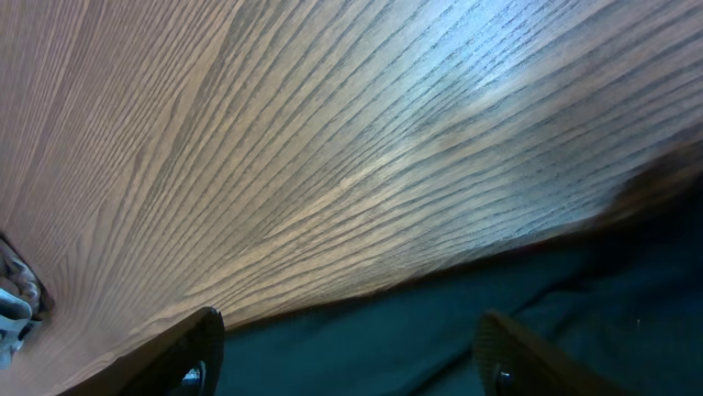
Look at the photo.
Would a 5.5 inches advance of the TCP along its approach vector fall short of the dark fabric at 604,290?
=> Nope.
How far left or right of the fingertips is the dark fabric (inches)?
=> Right: 5.0 inches.
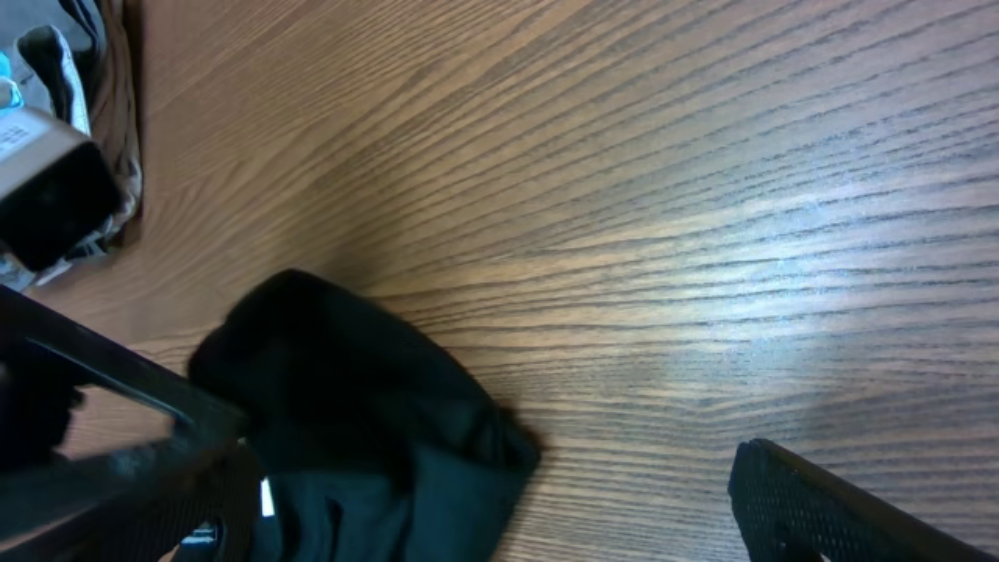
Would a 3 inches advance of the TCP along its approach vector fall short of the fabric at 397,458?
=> Yep.
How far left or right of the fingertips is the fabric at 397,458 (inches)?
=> Left: 2.0 inches.
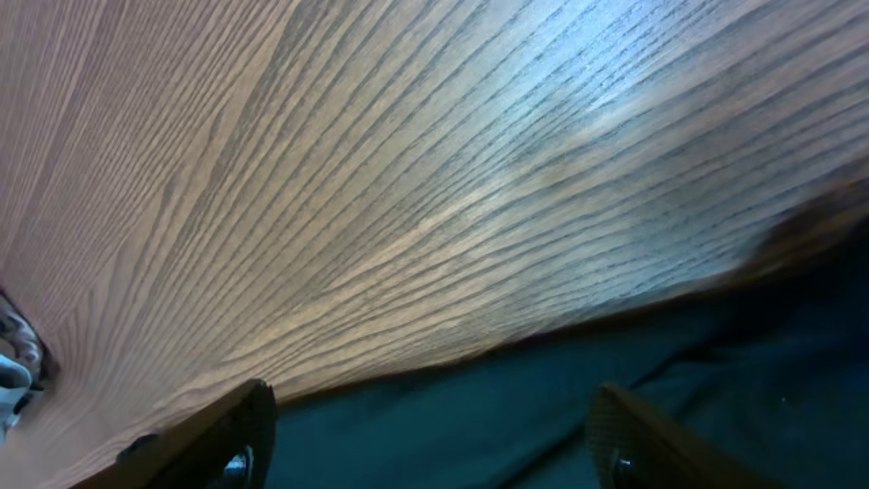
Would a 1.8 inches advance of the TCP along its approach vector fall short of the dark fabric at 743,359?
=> Yep.
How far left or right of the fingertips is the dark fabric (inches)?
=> Right: 5.0 inches.
